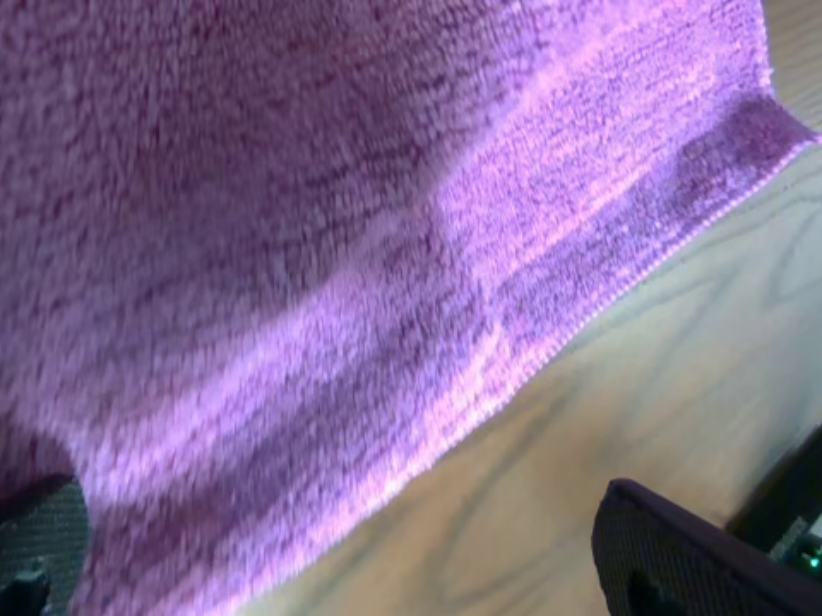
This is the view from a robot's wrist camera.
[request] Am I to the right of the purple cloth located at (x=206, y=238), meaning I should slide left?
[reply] yep
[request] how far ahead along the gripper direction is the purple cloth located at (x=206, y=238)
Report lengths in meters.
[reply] Along the tool axis, the purple cloth located at (x=206, y=238) sits beyond the tool tip by 0.023 meters.
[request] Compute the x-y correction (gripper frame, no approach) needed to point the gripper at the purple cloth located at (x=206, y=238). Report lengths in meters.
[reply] The sideways and vertical offset from the gripper's axis to the purple cloth located at (x=206, y=238) is 0.022 meters left and 0.040 meters up.
